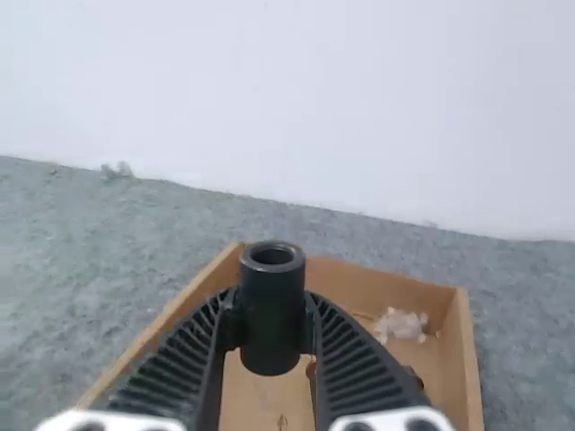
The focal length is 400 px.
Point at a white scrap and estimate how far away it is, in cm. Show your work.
Position in the image: (401, 321)
Edges: (373, 326), (427, 323)
Size in the image = √((427 - 373)² + (326 - 323)²) = 54 px
Actual size ≈ 3.4 cm
Depth = focal length × actual size / size in the image = 400 × 3.4 / 54 = 25.2 cm
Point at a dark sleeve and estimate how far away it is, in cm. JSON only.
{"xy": [271, 270], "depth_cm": 10.5}
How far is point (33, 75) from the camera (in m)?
0.486
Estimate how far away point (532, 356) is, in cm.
25.2
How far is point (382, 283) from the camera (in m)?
0.261
